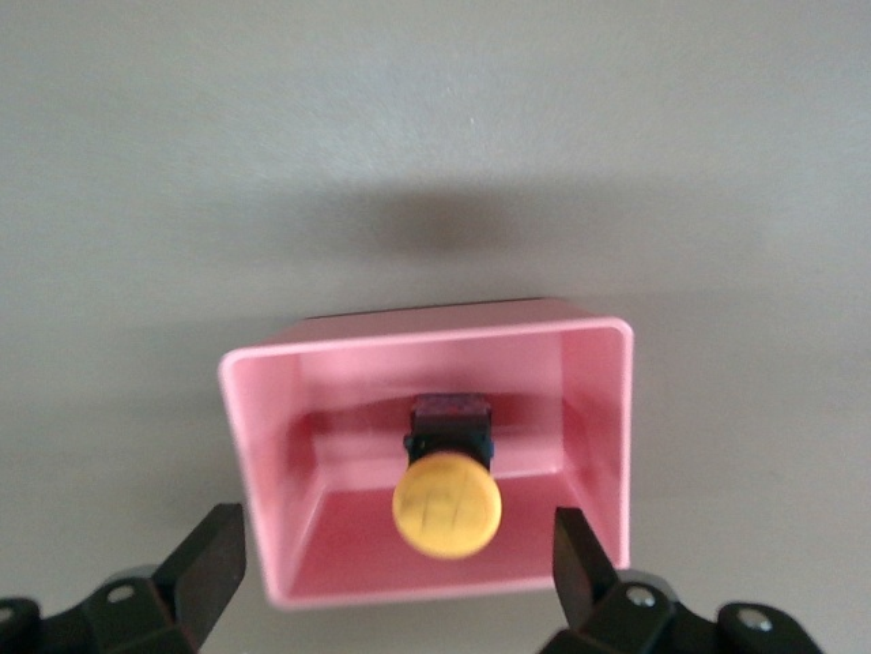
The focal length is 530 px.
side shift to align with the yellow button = Right: 0.6 inches
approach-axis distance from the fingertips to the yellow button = 0.9 inches
